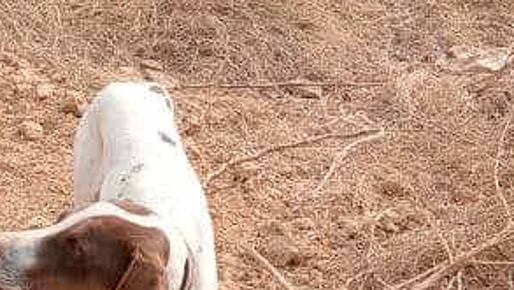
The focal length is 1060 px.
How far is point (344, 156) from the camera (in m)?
4.121
